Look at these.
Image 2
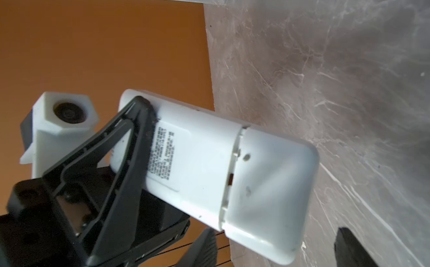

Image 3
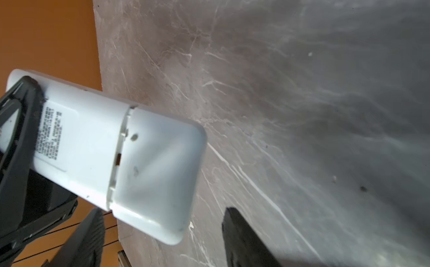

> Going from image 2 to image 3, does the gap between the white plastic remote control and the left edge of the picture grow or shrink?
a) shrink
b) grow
a
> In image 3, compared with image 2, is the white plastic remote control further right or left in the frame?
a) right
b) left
b
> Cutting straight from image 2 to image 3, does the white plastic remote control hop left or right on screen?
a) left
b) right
a
